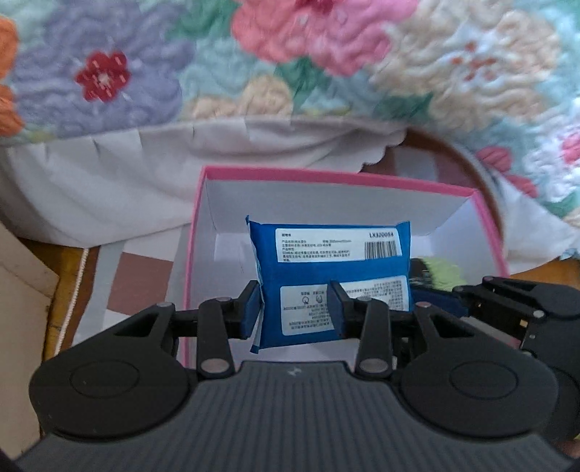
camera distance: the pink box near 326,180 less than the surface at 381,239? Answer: No.
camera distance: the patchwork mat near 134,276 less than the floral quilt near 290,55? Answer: No.
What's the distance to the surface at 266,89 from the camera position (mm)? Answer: 223 mm.
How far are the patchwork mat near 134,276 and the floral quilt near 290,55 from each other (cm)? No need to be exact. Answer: 26 cm.
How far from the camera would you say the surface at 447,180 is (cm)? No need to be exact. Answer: 29 cm.
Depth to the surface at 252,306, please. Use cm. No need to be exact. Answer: 11 cm.
